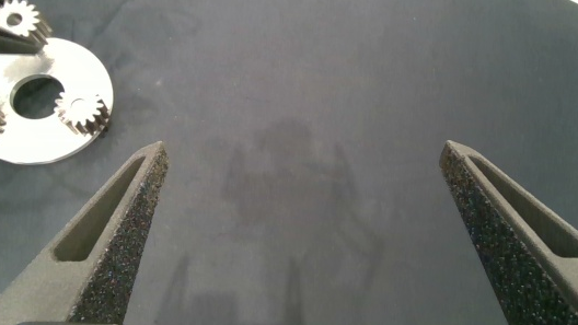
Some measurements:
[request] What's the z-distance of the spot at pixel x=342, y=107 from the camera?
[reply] 415 mm.
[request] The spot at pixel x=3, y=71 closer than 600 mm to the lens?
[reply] Yes.
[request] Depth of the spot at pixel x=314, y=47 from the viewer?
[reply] 435 mm.
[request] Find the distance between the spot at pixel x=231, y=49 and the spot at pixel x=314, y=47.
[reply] 101 mm.
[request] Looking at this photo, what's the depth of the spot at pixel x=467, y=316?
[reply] 364 mm.
